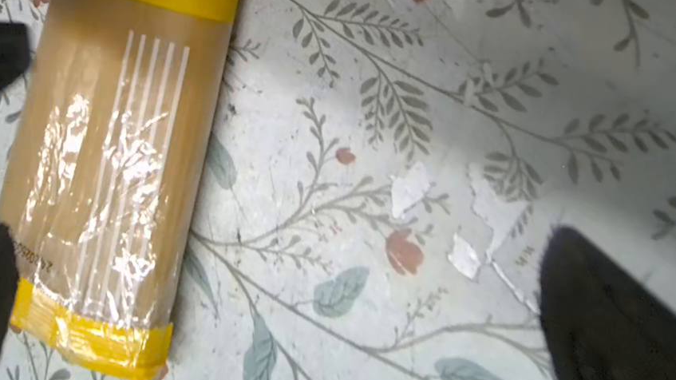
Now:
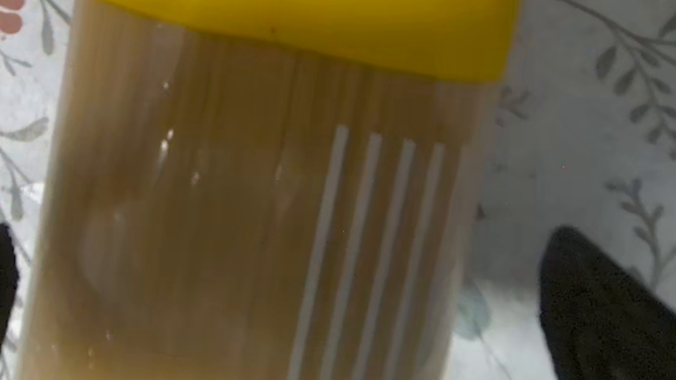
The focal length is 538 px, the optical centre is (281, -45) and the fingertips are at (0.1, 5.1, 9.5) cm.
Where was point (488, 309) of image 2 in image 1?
[236, 172]
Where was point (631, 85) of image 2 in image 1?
[310, 42]
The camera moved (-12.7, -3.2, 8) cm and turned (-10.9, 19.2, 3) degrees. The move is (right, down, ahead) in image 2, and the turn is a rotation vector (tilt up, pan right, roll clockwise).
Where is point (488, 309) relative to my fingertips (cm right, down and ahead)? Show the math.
Same point in image 1: (236, 172)
Lens distortion: small
Without the rotation = (236, 172) rotated by (10.9, -19.2, -3) degrees = (60, 79)
Shift in x = 60 - 488 = -428 px
Pixels from centre = 60 - 281 = -221 px
Depth = (focal length × move right - pixels from centre × move ahead) / shift = (538 × (-12.7) - (-221) × 8) / (-428) = (-6832.6 - (-1768)) / (-428) = -5064.6 / (-428) = 11.8 cm
Right of the camera ≈ 4.6 cm
Down from the camera ≈ 7.3 cm
From the fingertips = (right, down, depth) - fingertips = (4.6, 7.3, 11.8) - (0.1, 5.1, 9.5) = (4.5, 2.2, 2.3) cm
Between the fingers? no
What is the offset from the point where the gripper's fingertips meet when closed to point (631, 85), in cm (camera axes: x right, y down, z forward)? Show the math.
Same point in image 1: (310, 42)
Lens distortion: small
Without the rotation = (310, 42) rotated by (10.9, -19.2, -3) degrees = (128, -58)
Shift in x = 128 - 631 = -503 px
Pixels from centre = 128 - 281 = -153 px
Depth = (focal length × move right - pixels from centre × move ahead) / shift = (538 × (-12.7) - (-153) × 8) / (-503) = (-6832.6 - (-1224)) / (-503) = -5608.6 / (-503) = 11.2 cm
Right of the camera ≈ 7.3 cm
Down from the camera ≈ 2.5 cm
From the fingertips = (right, down, depth) - fingertips = (7.3, 2.5, 11.2) - (0.1, 5.1, 9.5) = (7.2, -2.6, 1.7) cm
Between the fingers? no
